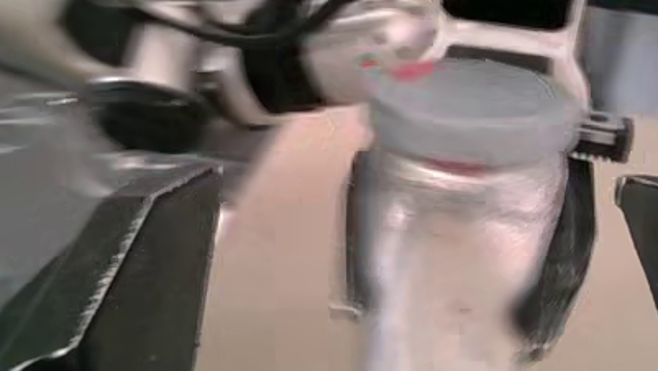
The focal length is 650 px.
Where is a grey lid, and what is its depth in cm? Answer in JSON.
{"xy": [476, 112], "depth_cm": 13.9}
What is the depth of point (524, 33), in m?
0.20
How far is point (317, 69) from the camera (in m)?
0.30
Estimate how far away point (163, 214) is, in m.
0.08
